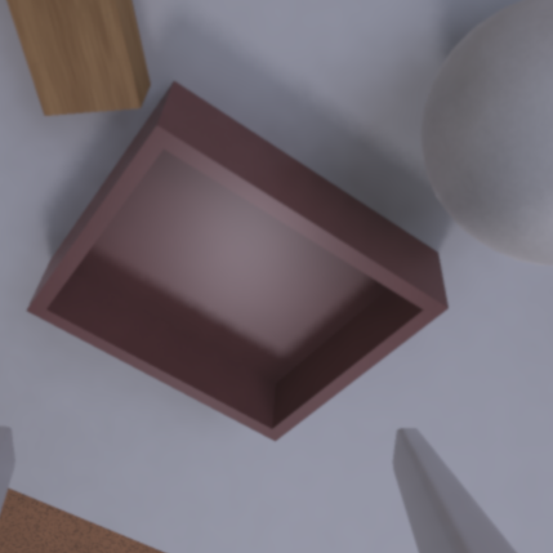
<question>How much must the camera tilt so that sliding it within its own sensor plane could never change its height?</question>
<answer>~41 deg</answer>
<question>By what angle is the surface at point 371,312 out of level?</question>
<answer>~89 deg</answer>
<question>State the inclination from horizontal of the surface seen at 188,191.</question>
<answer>~0 deg</answer>
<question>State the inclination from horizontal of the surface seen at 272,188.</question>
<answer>~89 deg</answer>
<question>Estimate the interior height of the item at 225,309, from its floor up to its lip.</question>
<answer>~17 mm</answer>
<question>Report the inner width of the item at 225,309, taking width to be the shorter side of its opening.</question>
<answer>~60 mm</answer>
